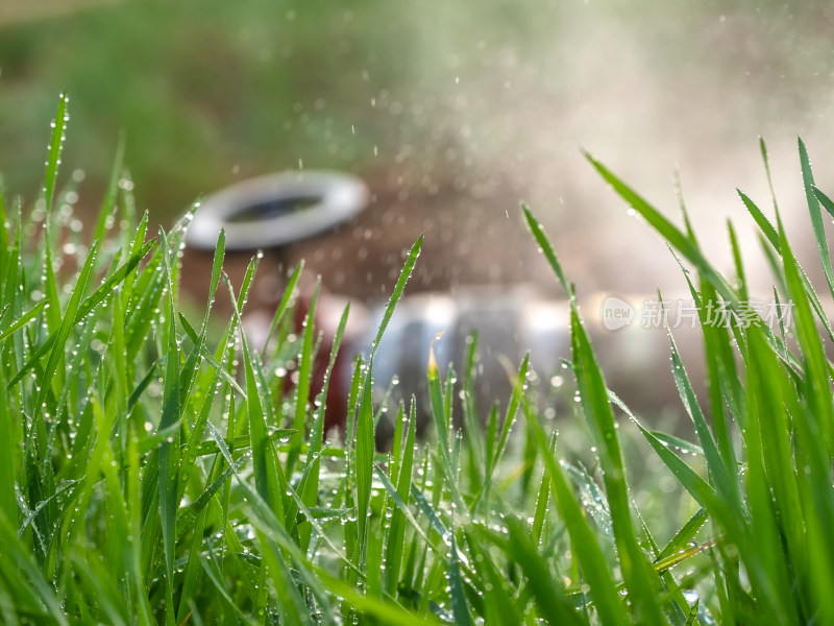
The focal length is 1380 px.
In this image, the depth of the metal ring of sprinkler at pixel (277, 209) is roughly 39 in.
